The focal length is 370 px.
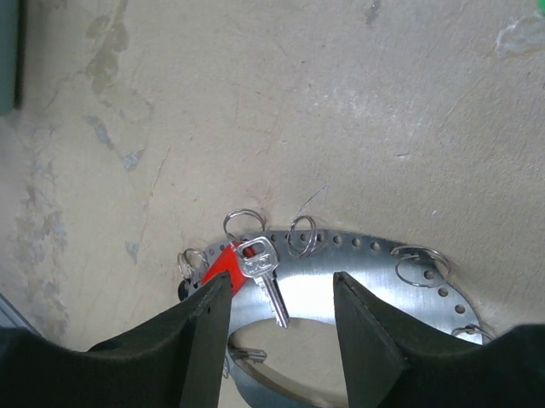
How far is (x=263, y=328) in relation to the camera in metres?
0.228

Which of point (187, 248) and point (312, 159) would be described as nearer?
point (312, 159)

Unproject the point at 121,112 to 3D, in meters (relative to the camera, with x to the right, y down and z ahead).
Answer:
(-0.108, -0.065, 0.269)

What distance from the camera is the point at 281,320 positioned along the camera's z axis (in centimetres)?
21.5

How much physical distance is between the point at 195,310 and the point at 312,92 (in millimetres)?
124

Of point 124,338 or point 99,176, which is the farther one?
point 99,176

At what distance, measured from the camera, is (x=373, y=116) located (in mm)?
167

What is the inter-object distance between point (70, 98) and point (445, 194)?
289 mm

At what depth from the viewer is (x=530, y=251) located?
0.462ft

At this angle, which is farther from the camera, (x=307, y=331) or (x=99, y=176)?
(x=99, y=176)

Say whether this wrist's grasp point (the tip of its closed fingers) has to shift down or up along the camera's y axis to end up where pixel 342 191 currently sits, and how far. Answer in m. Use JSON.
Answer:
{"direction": "up", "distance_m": 0.034}

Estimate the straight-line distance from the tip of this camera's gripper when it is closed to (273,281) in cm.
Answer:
6.9

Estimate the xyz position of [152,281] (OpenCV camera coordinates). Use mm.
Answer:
(-91, 59, 283)

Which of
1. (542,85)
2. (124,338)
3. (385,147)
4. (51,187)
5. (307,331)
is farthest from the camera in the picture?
(51,187)

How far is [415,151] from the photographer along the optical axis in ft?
0.523

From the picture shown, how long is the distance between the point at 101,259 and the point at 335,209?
0.226 m

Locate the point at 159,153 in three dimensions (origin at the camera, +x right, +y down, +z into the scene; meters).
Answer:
(-0.076, -0.034, 0.254)

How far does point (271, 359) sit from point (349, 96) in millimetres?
163

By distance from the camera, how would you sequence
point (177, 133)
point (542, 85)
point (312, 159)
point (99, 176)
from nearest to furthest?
1. point (542, 85)
2. point (312, 159)
3. point (177, 133)
4. point (99, 176)

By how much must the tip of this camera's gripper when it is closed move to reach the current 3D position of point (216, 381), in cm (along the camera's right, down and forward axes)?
(-2.1, 2.6, -3.5)

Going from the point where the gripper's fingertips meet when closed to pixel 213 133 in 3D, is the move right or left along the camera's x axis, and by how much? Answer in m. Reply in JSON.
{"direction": "left", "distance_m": 0.039}

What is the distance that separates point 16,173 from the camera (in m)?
0.379

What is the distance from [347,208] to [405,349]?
118mm

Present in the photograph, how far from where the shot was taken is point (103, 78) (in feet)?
0.898

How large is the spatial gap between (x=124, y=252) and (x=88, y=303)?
0.088m

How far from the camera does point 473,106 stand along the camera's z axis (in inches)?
5.67

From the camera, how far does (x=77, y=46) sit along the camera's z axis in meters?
0.284
